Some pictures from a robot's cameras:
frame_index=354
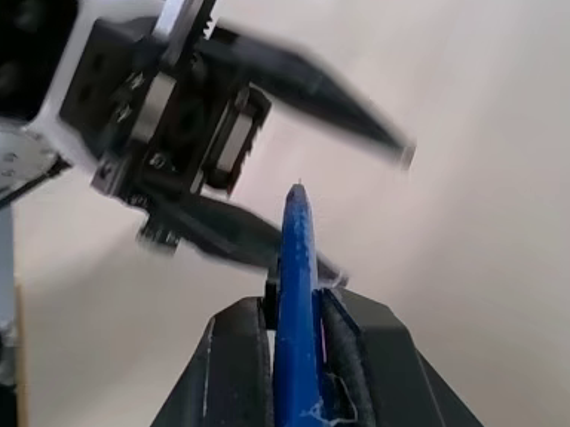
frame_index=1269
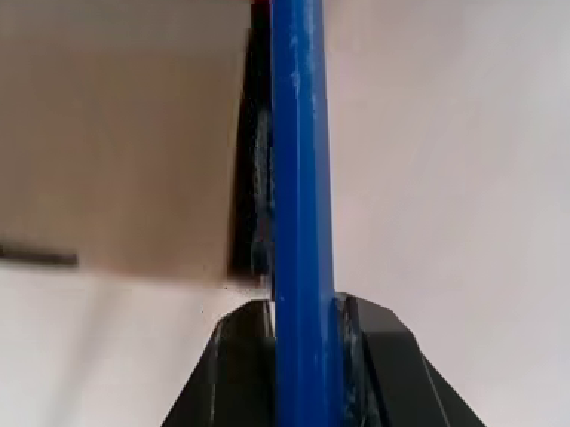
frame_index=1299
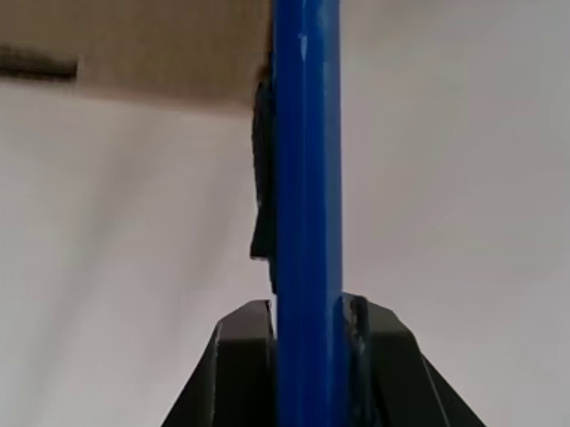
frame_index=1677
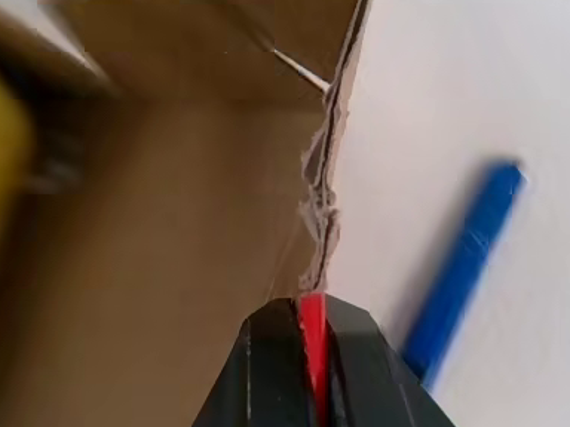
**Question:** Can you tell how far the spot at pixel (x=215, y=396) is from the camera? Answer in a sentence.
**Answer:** I'd estimate 66 millimetres.

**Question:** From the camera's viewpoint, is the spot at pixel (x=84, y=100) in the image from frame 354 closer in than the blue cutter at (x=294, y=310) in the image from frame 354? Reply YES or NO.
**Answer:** NO.

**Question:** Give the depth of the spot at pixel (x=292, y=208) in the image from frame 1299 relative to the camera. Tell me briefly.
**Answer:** Close to 69 millimetres.

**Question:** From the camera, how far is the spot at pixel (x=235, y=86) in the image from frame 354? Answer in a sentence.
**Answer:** It's 182 millimetres away.

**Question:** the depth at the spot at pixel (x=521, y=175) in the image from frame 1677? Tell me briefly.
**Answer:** 232 millimetres, roughly.

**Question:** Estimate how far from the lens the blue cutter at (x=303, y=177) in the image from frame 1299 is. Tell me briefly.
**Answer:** 68 millimetres from the camera.

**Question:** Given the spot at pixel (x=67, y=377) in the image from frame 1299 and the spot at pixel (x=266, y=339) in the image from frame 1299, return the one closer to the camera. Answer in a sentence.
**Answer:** The spot at pixel (x=266, y=339) in the image from frame 1299 is nearer.

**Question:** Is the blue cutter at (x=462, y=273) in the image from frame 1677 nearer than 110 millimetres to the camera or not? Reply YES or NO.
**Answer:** NO.

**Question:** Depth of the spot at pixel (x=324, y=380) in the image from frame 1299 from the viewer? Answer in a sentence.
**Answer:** That's 65 millimetres.

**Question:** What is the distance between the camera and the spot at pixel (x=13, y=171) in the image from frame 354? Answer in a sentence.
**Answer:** That's 243 millimetres.

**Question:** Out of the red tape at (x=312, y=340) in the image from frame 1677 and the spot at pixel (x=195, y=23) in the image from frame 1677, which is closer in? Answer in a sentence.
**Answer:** The red tape at (x=312, y=340) in the image from frame 1677 is closer to the camera.

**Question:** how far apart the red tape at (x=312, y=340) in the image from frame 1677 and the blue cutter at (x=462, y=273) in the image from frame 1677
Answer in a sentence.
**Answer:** My estimate is 159 millimetres.

